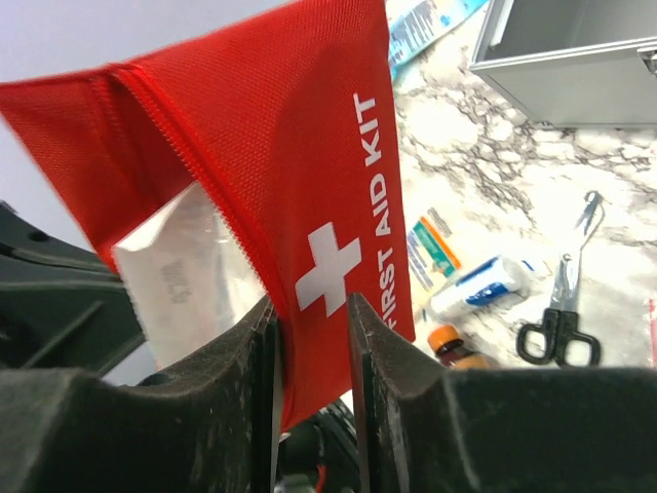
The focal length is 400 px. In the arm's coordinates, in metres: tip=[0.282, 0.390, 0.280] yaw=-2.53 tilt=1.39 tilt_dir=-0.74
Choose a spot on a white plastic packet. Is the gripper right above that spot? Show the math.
White plastic packet: pixel (190, 279)
Spot straight below the gripper: (315, 302)
Gap right in the image ~ -0.007 m
Gap up in the image ~ 0.002 m
Image right, in the arm's axes = (cos(yaw), sin(yaw)) = (cos(-2.53), sin(-2.53)) = (-0.819, -0.574)
Image up, in the arm's axes = (-sin(yaw), cos(yaw)) = (0.574, -0.819)
Move = gap right * image right + gap up * image up = -0.007 * (-0.819, -0.574) + 0.002 * (0.574, -0.819) = (0.007, 0.002) m
Goal = tip + move = (0.282, 0.390) + (0.007, 0.002) = (0.289, 0.392) m
Distance to move = sqrt(0.007**2 + 0.002**2) = 0.007 m
Lined up (within 0.02 m)? 0.007 < 0.02, so yes
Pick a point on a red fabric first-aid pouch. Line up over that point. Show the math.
Red fabric first-aid pouch: pixel (270, 110)
Spot straight below the gripper: (315, 302)
Gap right in the image ~ 0.033 m (measured parallel to the ground, though from here the point appears left of the landing spot)
Gap up in the image ~ 0.044 m
Image right, in the arm's axes = (cos(yaw), sin(yaw)) = (cos(-2.53), sin(-2.53)) = (-0.819, -0.574)
Image up, in the arm's axes = (-sin(yaw), cos(yaw)) = (0.574, -0.819)
Move = gap right * image right + gap up * image up = 0.033 * (-0.819, -0.574) + 0.044 * (0.574, -0.819) = (-0.002, -0.055) m
Goal = tip + move = (0.282, 0.390) + (-0.002, -0.055) = (0.280, 0.335) m
Distance to move = sqrt((-0.002)**2 + (-0.055)**2) = 0.055 m
Lined up to begin with (within 0.02 m)? 0.055 >= 0.02, so no
